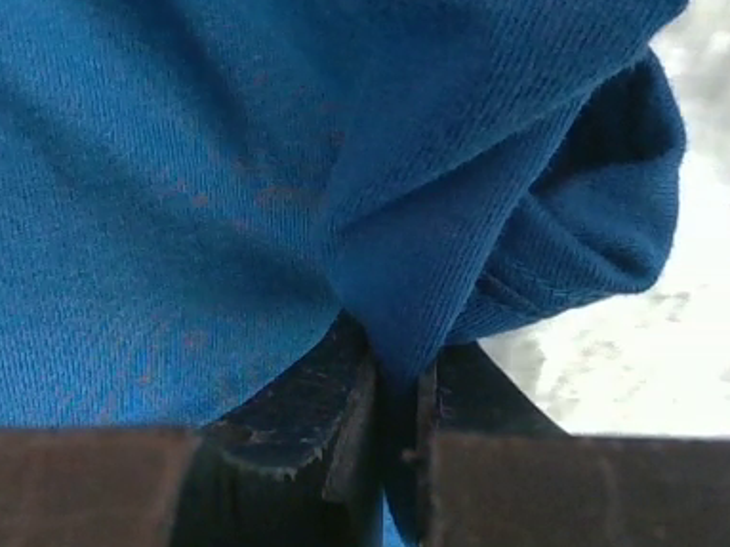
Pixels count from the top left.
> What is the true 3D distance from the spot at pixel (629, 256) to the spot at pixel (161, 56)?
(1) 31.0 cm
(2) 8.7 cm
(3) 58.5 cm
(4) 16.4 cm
(2)
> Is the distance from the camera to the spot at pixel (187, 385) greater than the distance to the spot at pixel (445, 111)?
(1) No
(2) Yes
(2)
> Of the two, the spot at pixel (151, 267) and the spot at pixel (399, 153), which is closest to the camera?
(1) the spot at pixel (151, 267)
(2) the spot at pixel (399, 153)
(2)
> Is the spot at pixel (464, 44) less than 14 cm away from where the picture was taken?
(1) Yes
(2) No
(1)
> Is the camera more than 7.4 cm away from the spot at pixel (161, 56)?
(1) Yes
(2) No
(1)
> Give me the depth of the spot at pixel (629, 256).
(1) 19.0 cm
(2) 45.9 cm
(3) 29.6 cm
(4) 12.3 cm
(4)
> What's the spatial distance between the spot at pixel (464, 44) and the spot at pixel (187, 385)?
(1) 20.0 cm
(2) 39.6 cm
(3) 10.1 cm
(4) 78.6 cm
(3)
